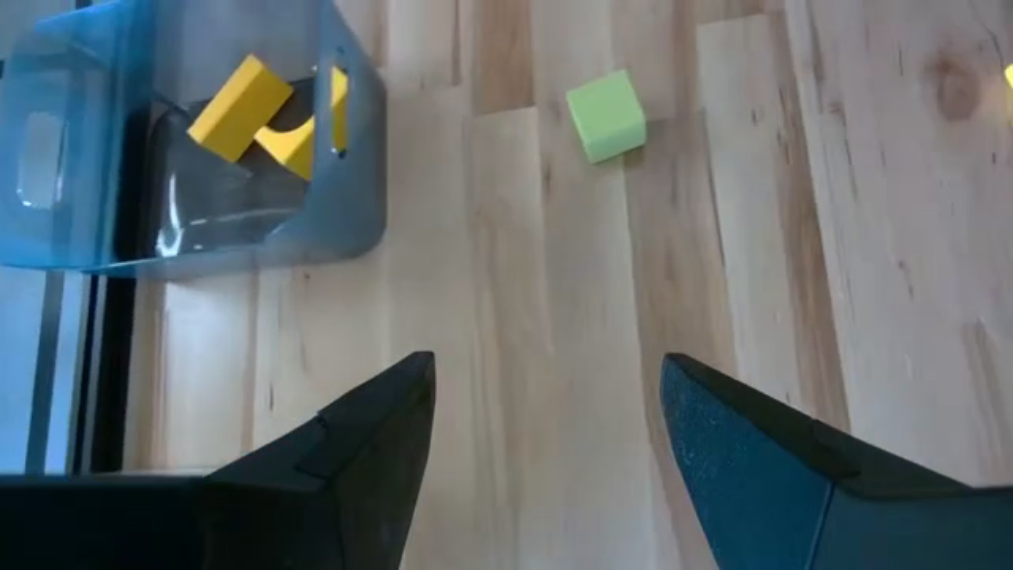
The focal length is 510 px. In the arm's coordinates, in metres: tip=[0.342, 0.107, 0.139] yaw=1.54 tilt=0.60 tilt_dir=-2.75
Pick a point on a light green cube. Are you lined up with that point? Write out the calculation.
Light green cube: at (607, 116)
Going straight down, the gripper lands at: (616, 385)
Offset right in the picture: about 0.003 m
Offset up in the picture: about 0.126 m
Picture right, in the arm's axes = (cos(yaw), sin(yaw)) = (cos(1.54), sin(1.54)) = (0.031, 1.000)
Picture up, in the arm's axes = (-sin(yaw), cos(yaw)) = (-1.000, 0.031)
Move = offset right * picture right + offset up * picture up = 0.003 * (0.031, 1.000) + 0.126 * (-1.000, 0.031) = (-0.126, 0.007) m
Goal = tip + move = (0.342, 0.107) + (-0.126, 0.007) = (0.216, 0.114) m
Distance to move = sqrt((-0.126)^2 + 0.007^2) = 0.126 m
Lined up (within 0.02 m)? 0.126 >= 0.02, so no
